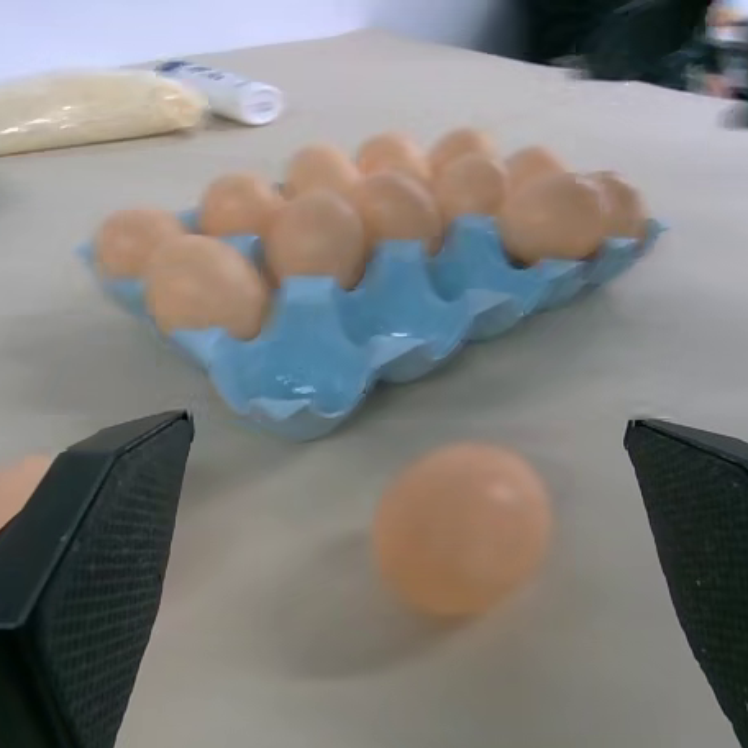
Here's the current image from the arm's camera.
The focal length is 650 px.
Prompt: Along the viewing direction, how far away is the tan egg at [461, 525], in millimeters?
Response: About 137 mm from the camera.

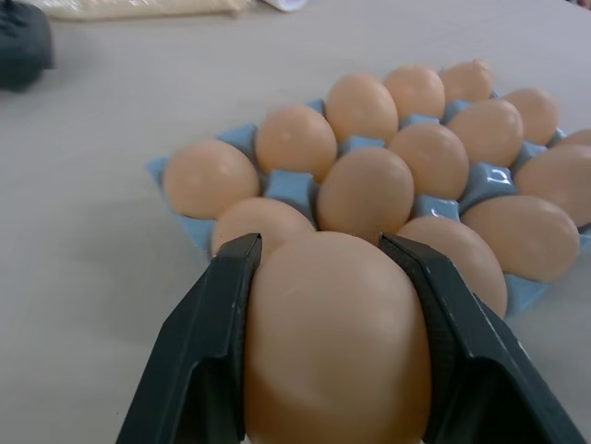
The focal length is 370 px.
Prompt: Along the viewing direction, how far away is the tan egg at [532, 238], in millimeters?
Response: About 140 mm from the camera.

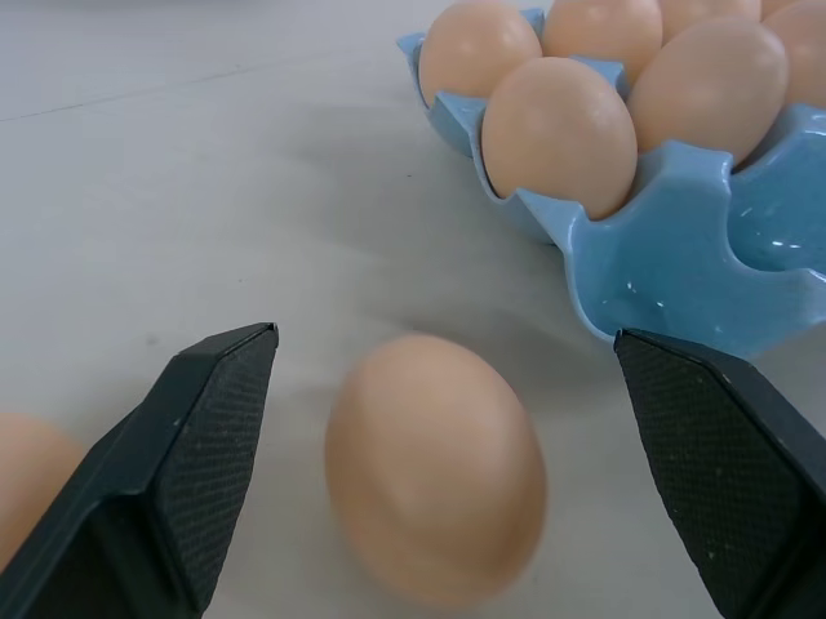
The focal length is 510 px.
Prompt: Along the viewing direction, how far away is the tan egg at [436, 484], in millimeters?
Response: About 78 mm from the camera.

